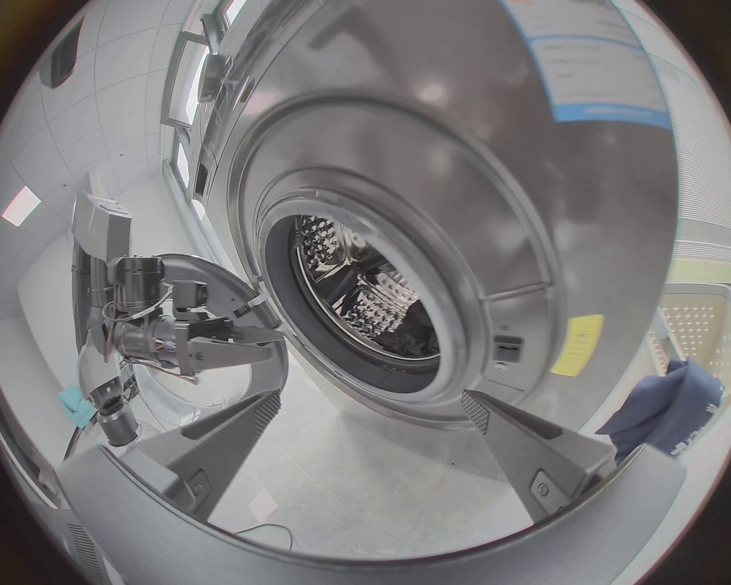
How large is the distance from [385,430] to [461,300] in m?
0.462

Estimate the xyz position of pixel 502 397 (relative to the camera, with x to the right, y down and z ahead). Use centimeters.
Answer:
(12.1, 9.3, 14.0)

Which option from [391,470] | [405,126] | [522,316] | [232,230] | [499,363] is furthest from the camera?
[391,470]

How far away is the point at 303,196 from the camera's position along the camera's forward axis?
0.144m

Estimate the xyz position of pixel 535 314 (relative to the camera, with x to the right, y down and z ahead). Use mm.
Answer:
(95, 13, 90)

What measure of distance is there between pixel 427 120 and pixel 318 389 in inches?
34.55

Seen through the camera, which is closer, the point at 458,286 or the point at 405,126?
the point at 405,126

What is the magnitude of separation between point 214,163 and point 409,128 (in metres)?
0.251

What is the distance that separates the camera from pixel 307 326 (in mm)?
375

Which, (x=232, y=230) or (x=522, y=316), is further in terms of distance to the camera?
(x=232, y=230)

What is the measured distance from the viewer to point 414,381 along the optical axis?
0.281m

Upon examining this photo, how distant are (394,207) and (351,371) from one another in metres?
0.314

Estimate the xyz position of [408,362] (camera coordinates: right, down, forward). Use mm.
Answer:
(74, 122, 329)

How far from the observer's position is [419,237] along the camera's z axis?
114 millimetres

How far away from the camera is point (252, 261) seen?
30.4 cm

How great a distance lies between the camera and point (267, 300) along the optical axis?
0.367 m

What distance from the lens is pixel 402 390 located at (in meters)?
0.279

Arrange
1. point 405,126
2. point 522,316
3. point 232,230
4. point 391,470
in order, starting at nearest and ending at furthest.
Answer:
1. point 405,126
2. point 522,316
3. point 232,230
4. point 391,470

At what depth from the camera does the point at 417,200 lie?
0.100 m

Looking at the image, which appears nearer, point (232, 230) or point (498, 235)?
point (498, 235)

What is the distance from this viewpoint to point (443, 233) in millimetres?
104

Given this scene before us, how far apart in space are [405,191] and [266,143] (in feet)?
0.426

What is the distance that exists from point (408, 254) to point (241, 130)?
0.184m
